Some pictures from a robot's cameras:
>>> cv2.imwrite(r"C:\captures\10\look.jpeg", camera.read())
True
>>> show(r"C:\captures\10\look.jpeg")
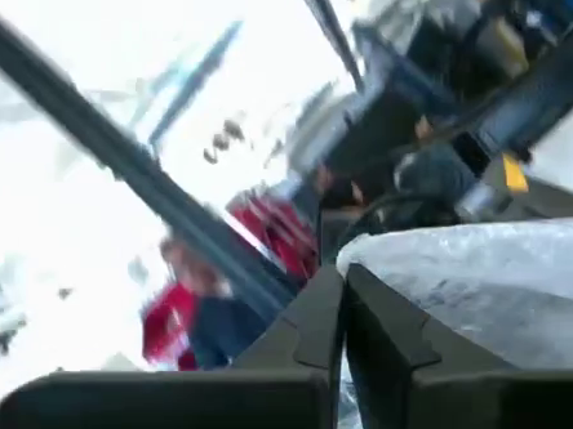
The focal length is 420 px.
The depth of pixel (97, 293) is 3.04 m.
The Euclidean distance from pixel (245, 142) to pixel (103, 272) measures 1.38 m.
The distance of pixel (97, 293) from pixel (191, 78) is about 1.66 m.
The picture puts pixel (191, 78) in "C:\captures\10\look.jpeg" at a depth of 2.93 m.
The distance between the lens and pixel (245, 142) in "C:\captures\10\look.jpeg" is 3.14 m.
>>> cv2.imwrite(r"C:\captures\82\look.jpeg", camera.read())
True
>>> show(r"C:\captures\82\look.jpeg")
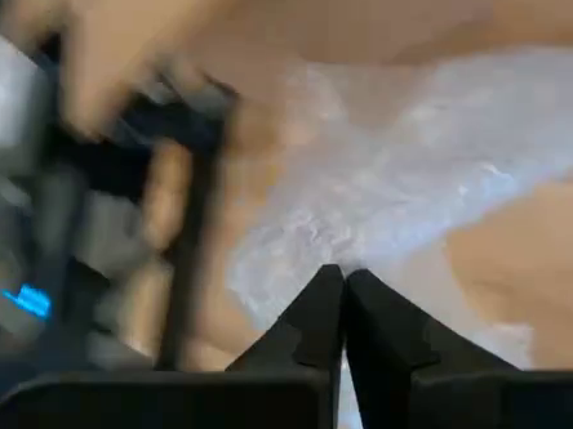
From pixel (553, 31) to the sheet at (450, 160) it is 0.14 m.
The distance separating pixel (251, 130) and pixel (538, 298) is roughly 0.42 m.
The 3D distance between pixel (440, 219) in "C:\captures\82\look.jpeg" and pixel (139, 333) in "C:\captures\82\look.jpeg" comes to 0.51 m.
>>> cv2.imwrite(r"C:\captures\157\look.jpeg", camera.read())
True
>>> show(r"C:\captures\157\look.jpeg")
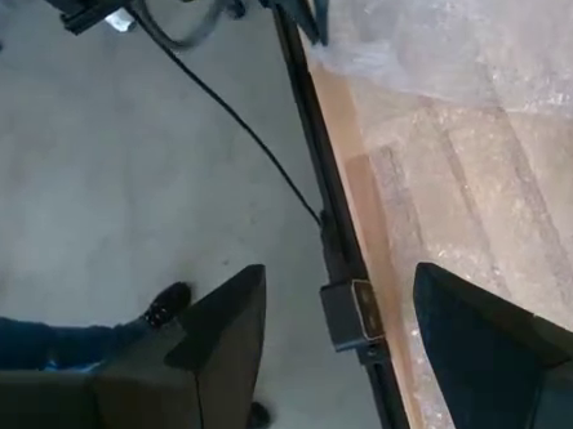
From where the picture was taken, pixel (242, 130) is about 1.38 m away.
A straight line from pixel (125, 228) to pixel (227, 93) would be 0.60 m long.
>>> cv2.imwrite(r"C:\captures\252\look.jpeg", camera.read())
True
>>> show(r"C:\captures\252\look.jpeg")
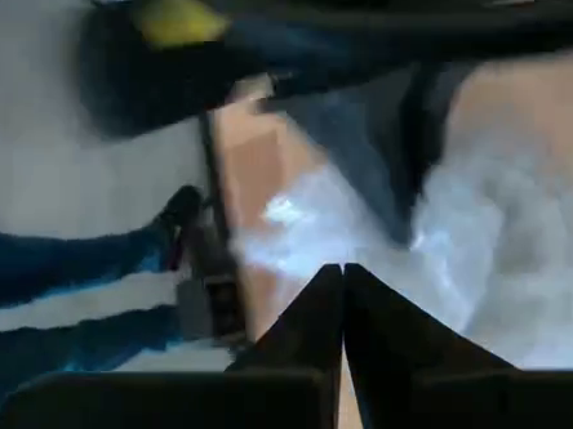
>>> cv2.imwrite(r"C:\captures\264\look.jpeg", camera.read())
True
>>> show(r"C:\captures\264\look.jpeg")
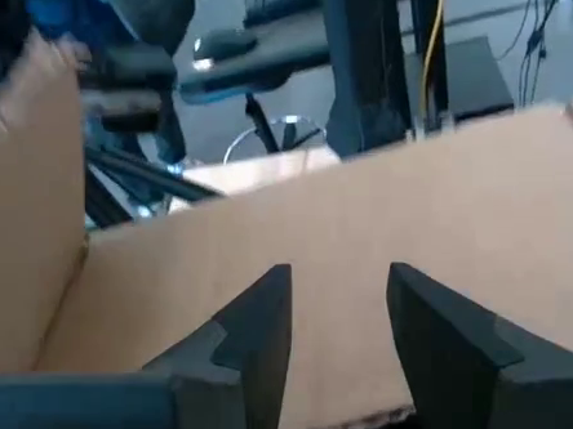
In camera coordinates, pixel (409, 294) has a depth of 0.09 m.
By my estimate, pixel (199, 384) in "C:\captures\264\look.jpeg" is 0.04 m from the camera.
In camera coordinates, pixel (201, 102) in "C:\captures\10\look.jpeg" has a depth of 2.99 m.
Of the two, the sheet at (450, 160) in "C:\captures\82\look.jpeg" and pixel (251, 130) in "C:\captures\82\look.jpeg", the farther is pixel (251, 130) in "C:\captures\82\look.jpeg".
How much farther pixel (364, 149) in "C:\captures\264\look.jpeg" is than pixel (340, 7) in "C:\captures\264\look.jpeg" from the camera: 0.08 m.
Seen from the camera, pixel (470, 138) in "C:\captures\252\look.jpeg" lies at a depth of 0.25 m.
